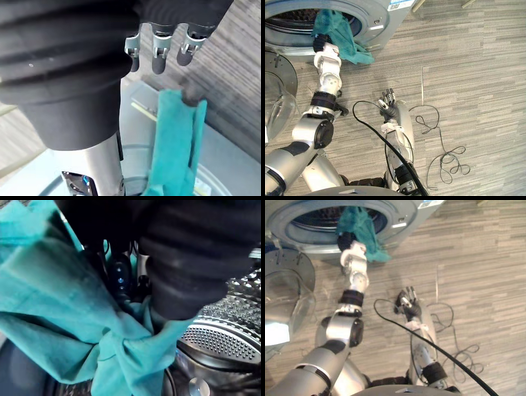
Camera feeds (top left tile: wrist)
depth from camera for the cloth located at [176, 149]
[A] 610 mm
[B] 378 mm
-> [B] 378 mm
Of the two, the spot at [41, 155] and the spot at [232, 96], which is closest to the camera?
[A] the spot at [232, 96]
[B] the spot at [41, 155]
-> [B] the spot at [41, 155]
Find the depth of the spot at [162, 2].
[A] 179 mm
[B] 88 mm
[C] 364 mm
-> [B] 88 mm
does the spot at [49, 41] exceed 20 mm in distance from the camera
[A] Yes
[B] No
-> [A] Yes
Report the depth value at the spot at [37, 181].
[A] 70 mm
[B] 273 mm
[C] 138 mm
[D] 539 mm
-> [B] 273 mm
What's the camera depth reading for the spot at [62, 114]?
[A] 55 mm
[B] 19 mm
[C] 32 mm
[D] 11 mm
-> [A] 55 mm
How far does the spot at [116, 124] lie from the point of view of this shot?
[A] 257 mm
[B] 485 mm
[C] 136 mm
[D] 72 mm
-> [D] 72 mm
